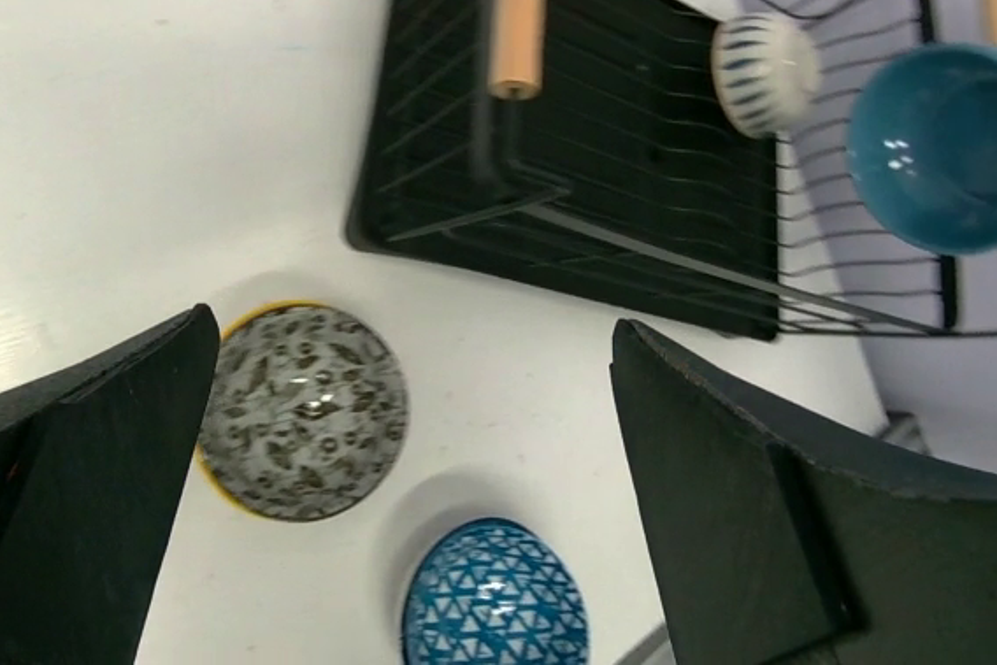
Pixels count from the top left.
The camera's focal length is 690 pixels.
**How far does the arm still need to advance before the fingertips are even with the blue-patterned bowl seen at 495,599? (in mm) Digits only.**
22

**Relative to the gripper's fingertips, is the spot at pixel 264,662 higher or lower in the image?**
lower

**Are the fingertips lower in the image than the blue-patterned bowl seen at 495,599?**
no

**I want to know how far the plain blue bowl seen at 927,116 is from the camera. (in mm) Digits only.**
386

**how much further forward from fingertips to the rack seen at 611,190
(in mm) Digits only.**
320

